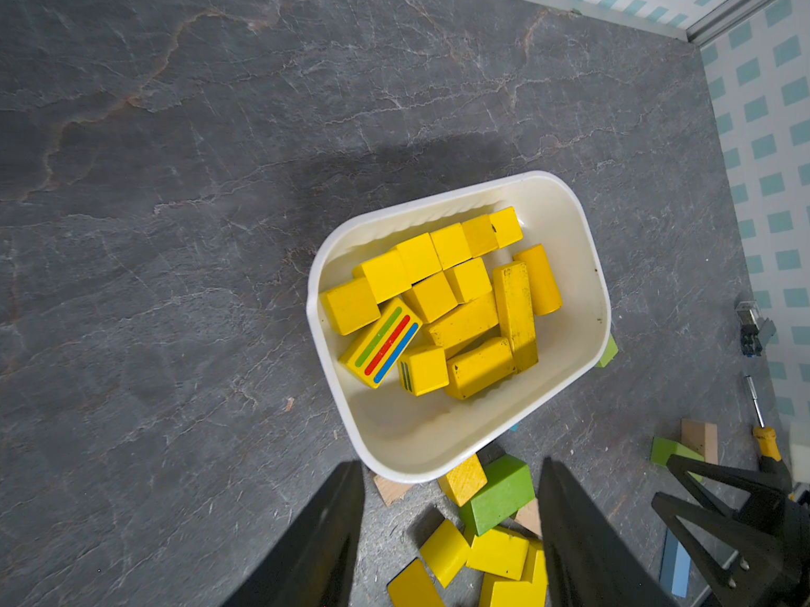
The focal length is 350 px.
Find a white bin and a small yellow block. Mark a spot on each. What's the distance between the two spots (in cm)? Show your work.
White bin: pixel (413, 436), depth: about 26.6 cm
Small yellow block: pixel (350, 309), depth: about 24.0 cm
Offset across the image: about 10.0 cm
Depth offset = 26.6 - 24.0 = 2.6 cm
Straight-line distance = sqrt(offset across the image^2 + depth offset^2) = sqrt(10.0^2 + 2.6^2) = 10.3 cm
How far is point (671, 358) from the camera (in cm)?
46.1
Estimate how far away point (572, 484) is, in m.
0.08
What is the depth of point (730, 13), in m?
0.57
